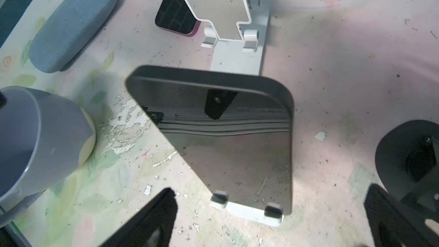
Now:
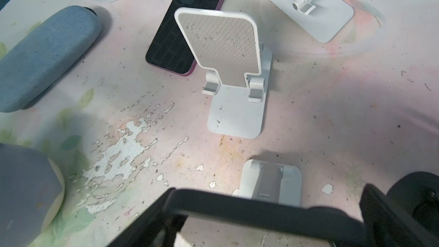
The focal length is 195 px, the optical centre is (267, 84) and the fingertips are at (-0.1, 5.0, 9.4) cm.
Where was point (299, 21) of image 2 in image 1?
out of view
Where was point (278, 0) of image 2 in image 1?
out of view
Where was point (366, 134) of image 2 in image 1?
[363, 84]
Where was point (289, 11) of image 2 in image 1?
out of view
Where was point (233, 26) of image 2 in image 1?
out of view
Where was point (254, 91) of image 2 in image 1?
[248, 42]
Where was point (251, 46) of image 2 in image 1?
out of view
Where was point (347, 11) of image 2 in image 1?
out of view
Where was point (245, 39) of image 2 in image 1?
out of view
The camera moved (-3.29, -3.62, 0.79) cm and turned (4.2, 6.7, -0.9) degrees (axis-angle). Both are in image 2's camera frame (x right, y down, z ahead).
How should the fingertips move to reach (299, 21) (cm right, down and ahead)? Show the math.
Same point in image 1: out of view, so can't triangulate
Depth ≈ 26.8 cm
Right of the camera ≈ 4.5 cm
Down from the camera ≈ -8.1 cm
Offset = (right, down, depth) − fingertips = (4.5, -8.1, 26.8) − (-0.1, 5.0, 9.4) = (4.6, -13.1, 17.4) cm
Between the fingers? no
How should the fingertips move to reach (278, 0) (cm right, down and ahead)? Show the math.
Same point in image 1: out of view, so can't triangulate
Depth ≈ 28.1 cm
Right of the camera ≈ 1.6 cm
Down from the camera ≈ -11.4 cm
Offset = (right, down, depth) − fingertips = (1.6, -11.4, 28.1) − (-0.1, 5.0, 9.4) = (1.7, -16.4, 18.7) cm
Between the fingers? no
